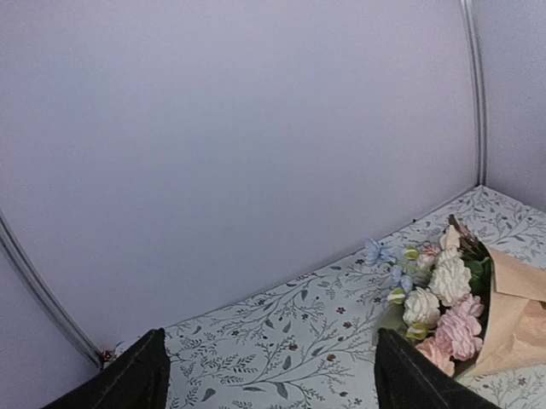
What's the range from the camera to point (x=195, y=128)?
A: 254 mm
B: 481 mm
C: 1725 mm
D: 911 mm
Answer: B: 481 mm
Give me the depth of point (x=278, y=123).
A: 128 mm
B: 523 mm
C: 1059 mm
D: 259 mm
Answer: B: 523 mm
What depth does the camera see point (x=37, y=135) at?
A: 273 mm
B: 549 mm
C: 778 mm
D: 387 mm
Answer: D: 387 mm
